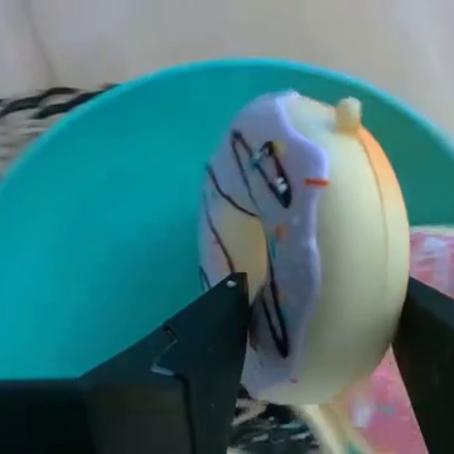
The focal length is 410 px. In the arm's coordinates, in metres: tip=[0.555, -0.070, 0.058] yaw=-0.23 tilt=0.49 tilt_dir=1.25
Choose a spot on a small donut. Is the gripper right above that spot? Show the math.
Small donut: pixel (304, 225)
Going straight down, the gripper lands at: (326, 293)
Error right in the picture ≈ -0.009 m
Error up in the picture ≈ 0.014 m
Picture right, in the arm's axes = (cos(yaw), sin(yaw)) = (cos(-0.23), sin(-0.23)) = (0.974, -0.228)
Picture up, in the arm's axes = (-sin(yaw), cos(yaw)) = (0.228, 0.974)
Move = error right * picture right + error up * picture up = -0.009 * (0.974, -0.228) + 0.014 * (0.228, 0.974) = (-0.006, 0.016) m
Target = tip + move = (0.555, -0.070) + (-0.006, 0.016) = (0.549, -0.054) m
Length of the move = sqrt((-0.006)^2 + 0.016^2) = 0.017 m
Lined up (within 0.02 m)? 0.017 < 0.02, so yes
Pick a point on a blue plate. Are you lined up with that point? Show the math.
Blue plate: pixel (71, 276)
Going straight down, the gripper lands at: (326, 293)
Error right in the picture ≈ -0.090 m
Error up in the picture ≈ 0.004 m
Picture right, in the arm's axes = (cos(yaw), sin(yaw)) = (cos(-0.23), sin(-0.23)) = (0.974, -0.228)
Picture up, in the arm's axes = (-sin(yaw), cos(yaw)) = (0.228, 0.974)
Move = error right * picture right + error up * picture up = -0.090 * (0.974, -0.228) + 0.004 * (0.228, 0.974) = (-0.087, 0.024) m
Target = tip + move = (0.555, -0.070) + (-0.087, 0.024) = (0.468, -0.046) m
Length of the move = sqrt((-0.087)^2 + 0.024^2) = 0.090 m
Lined up (within 0.02 m)? 0.090 >= 0.02, so no
